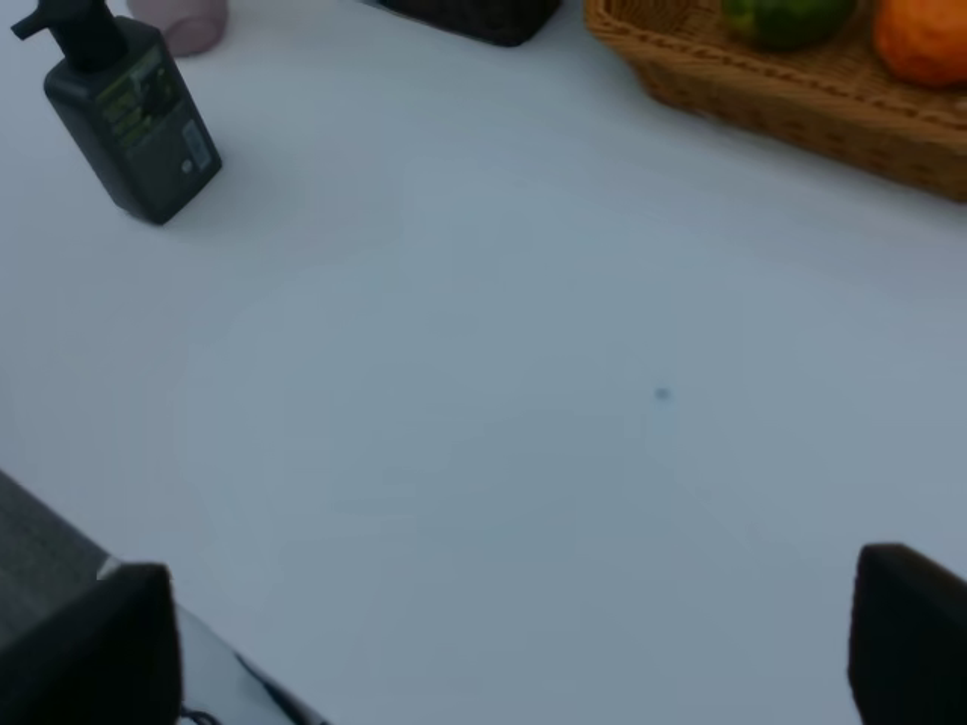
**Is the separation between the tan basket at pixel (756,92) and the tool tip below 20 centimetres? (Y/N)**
N

